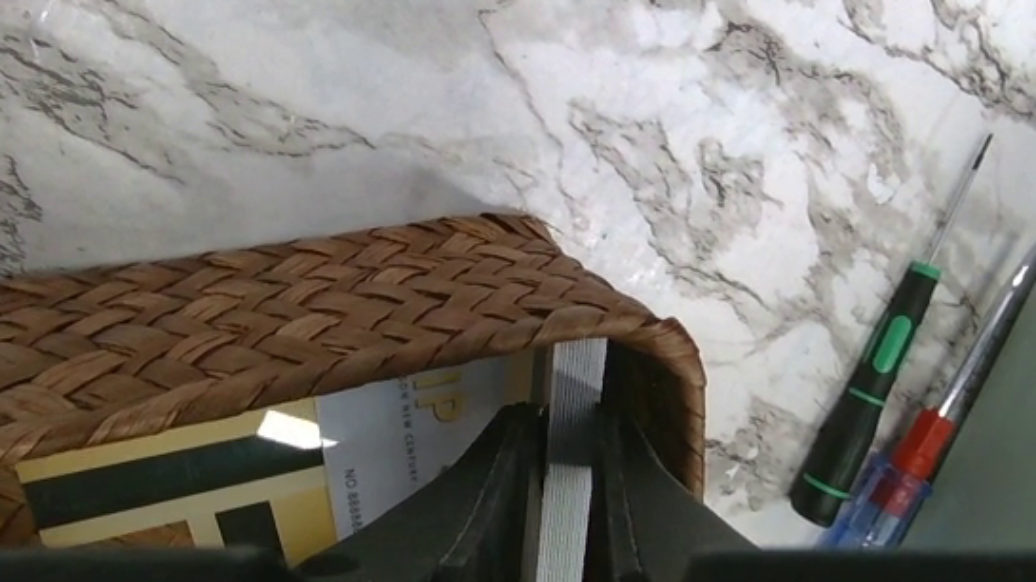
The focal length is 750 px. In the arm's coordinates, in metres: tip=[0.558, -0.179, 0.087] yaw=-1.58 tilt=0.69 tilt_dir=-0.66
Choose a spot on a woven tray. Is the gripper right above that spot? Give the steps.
Woven tray: pixel (124, 352)
Going straight down, the gripper lands at: (567, 423)
Offset right in the picture: about -0.074 m
Offset up in the picture: about 0.022 m
Picture right, in the arm's axes = (cos(yaw), sin(yaw)) = (cos(-1.58), sin(-1.58)) = (-0.009, -1.000)
Picture up, in the arm's axes = (-sin(yaw), cos(yaw)) = (1.000, -0.009)
Move = offset right * picture right + offset up * picture up = -0.074 * (-0.009, -1.000) + 0.022 * (1.000, -0.009) = (0.023, 0.074) m
Goal = tip + move = (0.558, -0.179) + (0.023, 0.074) = (0.581, -0.105) m
Length of the move = sqrt(0.023^2 + 0.074^2) = 0.077 m
Lined up (within 0.02 m)? 0.077 >= 0.02, so no
